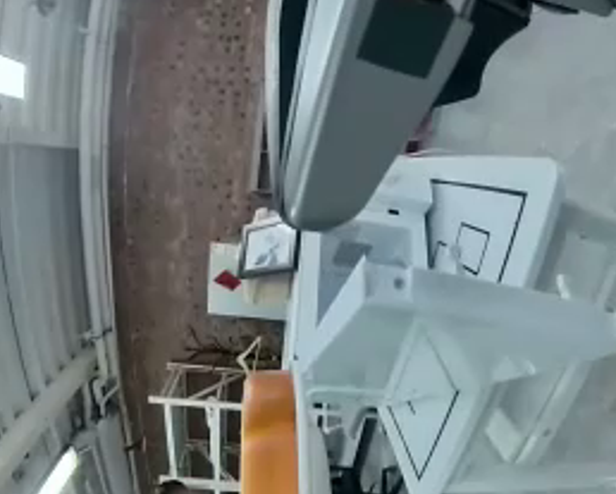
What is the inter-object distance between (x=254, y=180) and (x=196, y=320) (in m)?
1.352

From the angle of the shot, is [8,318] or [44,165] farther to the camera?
[44,165]

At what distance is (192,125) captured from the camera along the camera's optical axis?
9.884ft

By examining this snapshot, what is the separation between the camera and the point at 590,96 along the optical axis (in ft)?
4.033

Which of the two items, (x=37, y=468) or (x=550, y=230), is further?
(x=37, y=468)

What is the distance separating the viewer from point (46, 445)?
228.0 centimetres

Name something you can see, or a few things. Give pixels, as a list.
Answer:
- plate [309,461]

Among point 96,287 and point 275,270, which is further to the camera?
point 96,287

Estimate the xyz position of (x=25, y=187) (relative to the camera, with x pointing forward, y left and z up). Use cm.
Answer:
(231.1, 197.6, 55.5)

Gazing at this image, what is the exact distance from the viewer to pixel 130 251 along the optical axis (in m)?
3.108

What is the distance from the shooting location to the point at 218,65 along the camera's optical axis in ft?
9.703

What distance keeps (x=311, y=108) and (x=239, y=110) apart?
316.1cm

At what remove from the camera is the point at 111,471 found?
286.6cm

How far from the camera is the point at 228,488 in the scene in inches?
112.05

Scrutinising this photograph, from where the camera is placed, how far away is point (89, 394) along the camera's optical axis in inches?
110.76

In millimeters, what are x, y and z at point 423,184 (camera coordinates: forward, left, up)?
(719, -223, 128)

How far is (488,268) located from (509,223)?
0.074 metres

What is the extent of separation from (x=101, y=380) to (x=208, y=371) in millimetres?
1007
